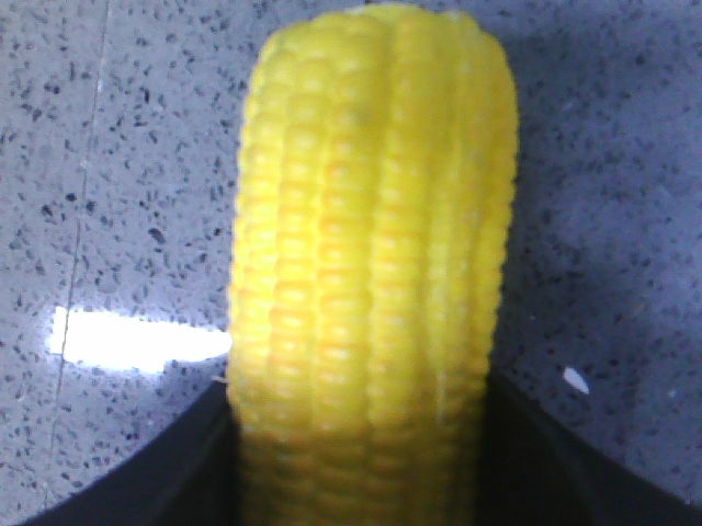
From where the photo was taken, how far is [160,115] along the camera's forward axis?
5.13 inches

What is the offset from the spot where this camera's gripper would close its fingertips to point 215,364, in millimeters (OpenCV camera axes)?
(-35, -4, 15)

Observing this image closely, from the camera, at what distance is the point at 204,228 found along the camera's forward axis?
131 mm

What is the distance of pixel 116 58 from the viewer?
0.130 metres

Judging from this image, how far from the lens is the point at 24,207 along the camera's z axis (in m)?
0.132

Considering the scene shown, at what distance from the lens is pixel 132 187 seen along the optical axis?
0.131m

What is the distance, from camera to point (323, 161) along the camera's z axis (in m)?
0.083

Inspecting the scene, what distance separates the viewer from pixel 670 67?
127mm

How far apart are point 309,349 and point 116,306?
0.229 feet

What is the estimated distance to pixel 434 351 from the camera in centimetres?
8.5

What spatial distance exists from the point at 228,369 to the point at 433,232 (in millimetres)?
42

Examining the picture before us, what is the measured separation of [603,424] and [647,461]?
0.014 meters

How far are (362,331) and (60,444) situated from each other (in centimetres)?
9.5

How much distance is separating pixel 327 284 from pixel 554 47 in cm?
8.6

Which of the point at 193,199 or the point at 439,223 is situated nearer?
the point at 439,223

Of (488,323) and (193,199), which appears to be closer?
(488,323)

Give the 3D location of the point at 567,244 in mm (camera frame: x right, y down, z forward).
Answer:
(52, -1, 129)

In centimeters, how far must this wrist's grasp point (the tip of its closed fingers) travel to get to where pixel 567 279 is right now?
5.7

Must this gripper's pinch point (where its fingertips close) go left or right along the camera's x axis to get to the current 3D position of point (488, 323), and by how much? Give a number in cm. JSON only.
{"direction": "right", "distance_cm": 2.1}

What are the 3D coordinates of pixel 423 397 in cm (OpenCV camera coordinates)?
(1.2, 2.3, 8.5)

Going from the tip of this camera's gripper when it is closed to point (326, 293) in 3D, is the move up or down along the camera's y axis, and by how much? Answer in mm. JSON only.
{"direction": "up", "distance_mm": 25}

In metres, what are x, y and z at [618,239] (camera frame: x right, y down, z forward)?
(0.064, -0.003, 0.129)

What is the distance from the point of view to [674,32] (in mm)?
127

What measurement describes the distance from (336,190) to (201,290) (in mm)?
62

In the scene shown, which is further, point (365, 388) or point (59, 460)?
point (59, 460)
